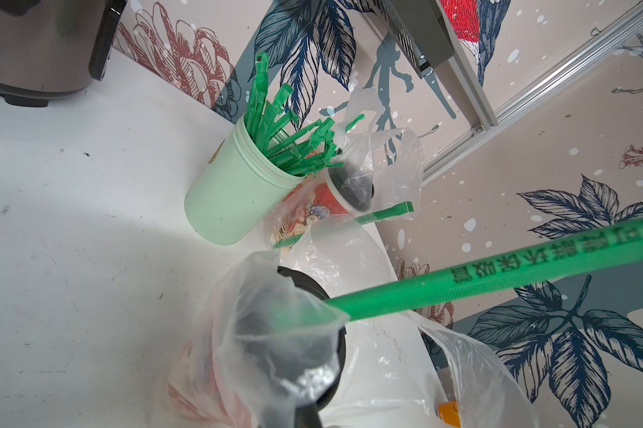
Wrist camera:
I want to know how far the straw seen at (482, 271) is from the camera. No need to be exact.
It's roughly 9 centimetres from the lens.
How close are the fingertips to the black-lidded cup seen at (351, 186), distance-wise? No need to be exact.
About 31 centimetres from the black-lidded cup seen at (351, 186).
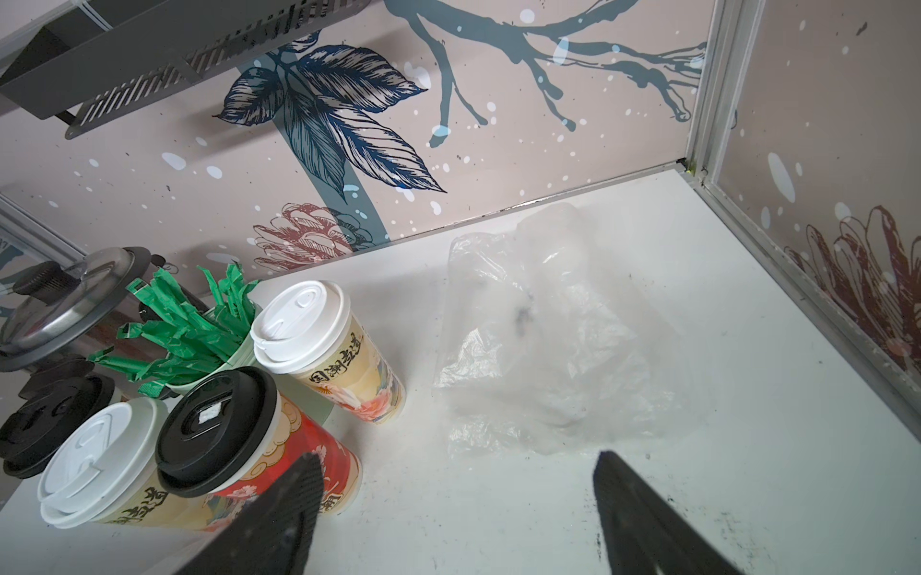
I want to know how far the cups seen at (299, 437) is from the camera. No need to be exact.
It's roughly 27 centimetres from the lens.
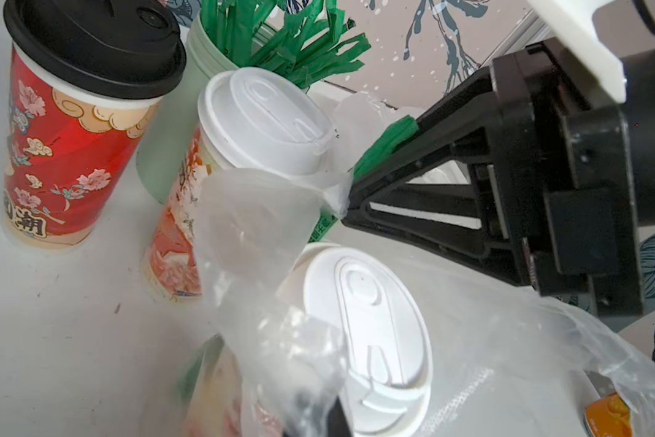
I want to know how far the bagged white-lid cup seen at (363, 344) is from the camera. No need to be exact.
It's roughly 16 centimetres from the lens.
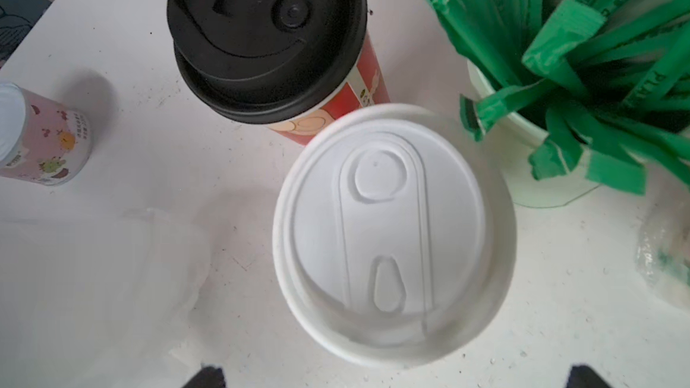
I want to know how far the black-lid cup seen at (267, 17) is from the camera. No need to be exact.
It's roughly 16 centimetres from the lens.
